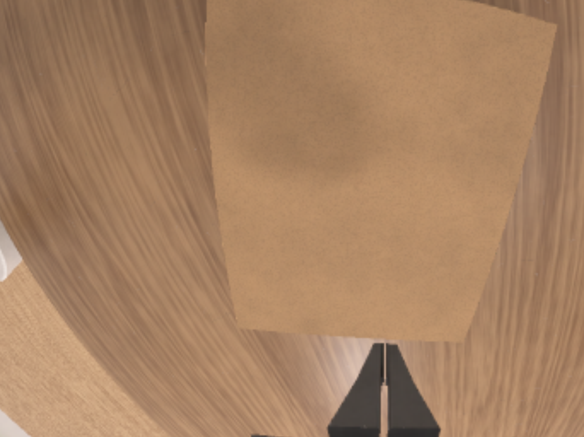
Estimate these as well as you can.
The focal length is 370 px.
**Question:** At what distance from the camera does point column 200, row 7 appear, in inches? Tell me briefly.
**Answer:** Close to 8.9 in.

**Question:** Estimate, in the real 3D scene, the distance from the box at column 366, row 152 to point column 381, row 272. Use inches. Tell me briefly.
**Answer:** Straight line: 3.4 in.

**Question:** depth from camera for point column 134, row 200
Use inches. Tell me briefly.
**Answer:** Somewhere near 12.3 in.

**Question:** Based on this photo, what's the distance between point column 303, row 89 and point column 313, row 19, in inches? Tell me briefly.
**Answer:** Roughly 1.5 in in a straight line.

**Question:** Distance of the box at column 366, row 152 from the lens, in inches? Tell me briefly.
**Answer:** 8.1 in.

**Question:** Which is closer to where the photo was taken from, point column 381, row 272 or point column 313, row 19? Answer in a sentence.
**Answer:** I'd say point column 313, row 19.

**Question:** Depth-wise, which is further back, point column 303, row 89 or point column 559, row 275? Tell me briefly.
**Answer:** Point column 559, row 275, I'd say.

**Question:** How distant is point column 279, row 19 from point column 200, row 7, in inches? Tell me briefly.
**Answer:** Roughly 3.4 in in a straight line.

